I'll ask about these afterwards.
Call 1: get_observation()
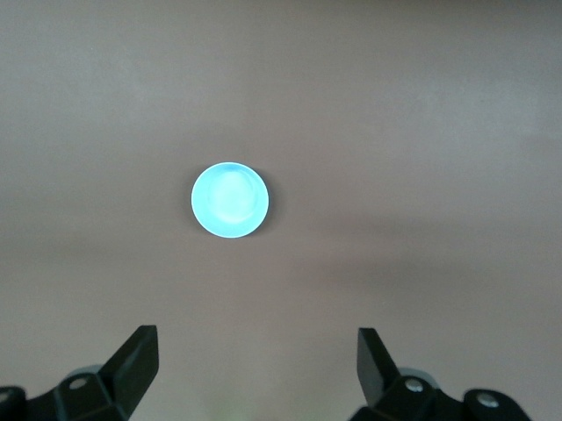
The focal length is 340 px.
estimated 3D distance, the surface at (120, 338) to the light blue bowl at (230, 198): 32.8 centimetres
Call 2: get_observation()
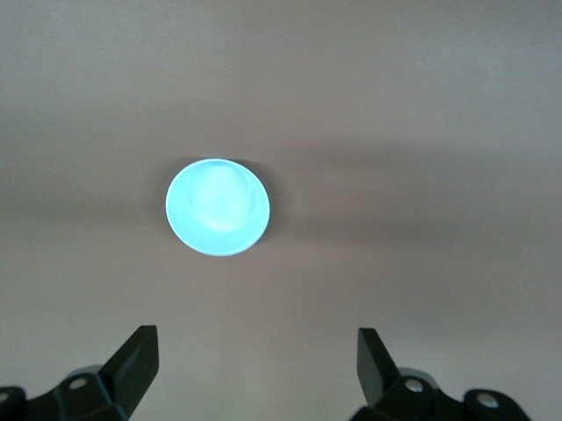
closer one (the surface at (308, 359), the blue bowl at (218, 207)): The blue bowl at (218, 207)
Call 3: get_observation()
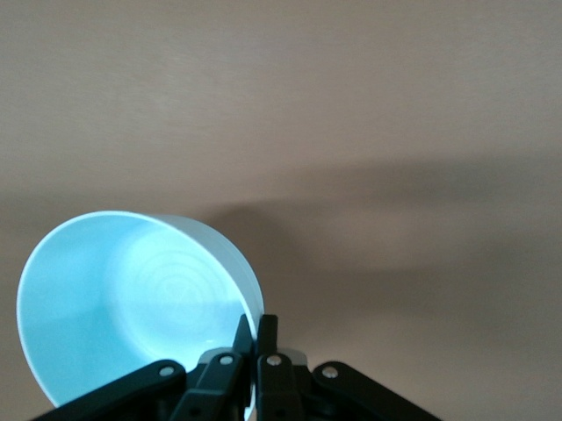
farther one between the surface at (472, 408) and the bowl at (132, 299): The surface at (472, 408)
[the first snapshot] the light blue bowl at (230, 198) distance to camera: 57.2 centimetres
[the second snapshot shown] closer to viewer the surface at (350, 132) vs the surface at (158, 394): The surface at (350, 132)
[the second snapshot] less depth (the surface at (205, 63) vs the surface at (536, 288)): The surface at (205, 63)
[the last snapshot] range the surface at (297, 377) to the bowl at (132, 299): 11.7 centimetres
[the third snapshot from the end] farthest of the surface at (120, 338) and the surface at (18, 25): The surface at (120, 338)
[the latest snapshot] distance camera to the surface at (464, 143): 21.3 centimetres
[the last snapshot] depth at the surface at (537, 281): 22.6 centimetres
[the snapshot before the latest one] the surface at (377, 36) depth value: 38.2 centimetres
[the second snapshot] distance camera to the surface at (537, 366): 54.6 centimetres
